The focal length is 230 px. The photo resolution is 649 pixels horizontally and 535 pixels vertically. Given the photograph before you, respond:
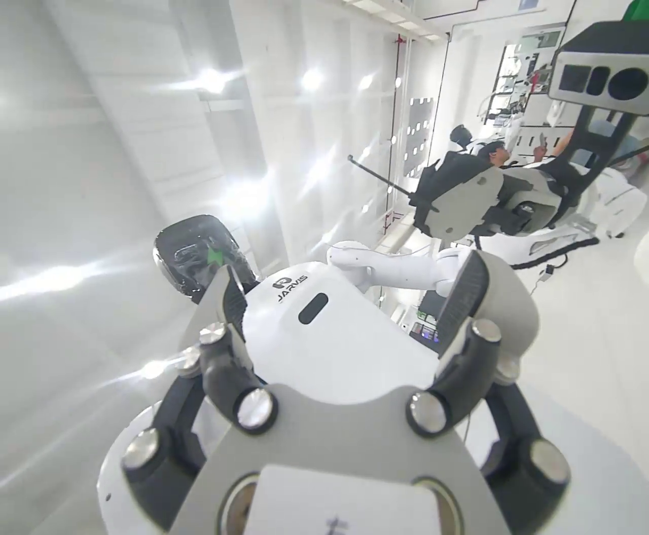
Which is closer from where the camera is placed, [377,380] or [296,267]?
[377,380]

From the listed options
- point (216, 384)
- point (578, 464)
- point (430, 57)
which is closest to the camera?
point (216, 384)

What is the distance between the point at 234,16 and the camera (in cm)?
336.6

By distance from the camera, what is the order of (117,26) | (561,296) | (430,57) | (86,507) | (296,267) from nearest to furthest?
1. (296,267)
2. (561,296)
3. (117,26)
4. (86,507)
5. (430,57)

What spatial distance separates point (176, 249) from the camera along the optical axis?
1.611 feet

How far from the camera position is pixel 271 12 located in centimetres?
366.1

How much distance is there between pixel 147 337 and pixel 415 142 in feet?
25.025

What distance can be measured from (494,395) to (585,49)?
0.216 m

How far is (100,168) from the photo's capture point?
304.7 cm

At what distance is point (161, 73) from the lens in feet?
10.358

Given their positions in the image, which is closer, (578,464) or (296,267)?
(578,464)

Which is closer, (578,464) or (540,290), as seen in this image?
(578,464)

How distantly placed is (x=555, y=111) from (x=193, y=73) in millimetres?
4548

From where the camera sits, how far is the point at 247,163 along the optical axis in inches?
162.74

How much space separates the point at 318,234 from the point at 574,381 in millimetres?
4804

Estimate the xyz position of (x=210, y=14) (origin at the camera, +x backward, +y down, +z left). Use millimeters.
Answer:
(-3282, -3415, 1946)

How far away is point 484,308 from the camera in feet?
0.243

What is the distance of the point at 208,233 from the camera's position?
1.752 feet

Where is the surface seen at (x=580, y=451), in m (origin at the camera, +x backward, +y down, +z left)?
(-0.280, 0.252, -0.296)

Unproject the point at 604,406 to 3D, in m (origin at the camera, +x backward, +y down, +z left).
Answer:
(-1.324, 0.921, -1.535)

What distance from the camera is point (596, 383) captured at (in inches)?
57.28

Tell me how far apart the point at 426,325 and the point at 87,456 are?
607.3 centimetres

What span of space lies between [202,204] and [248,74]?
228.4 cm
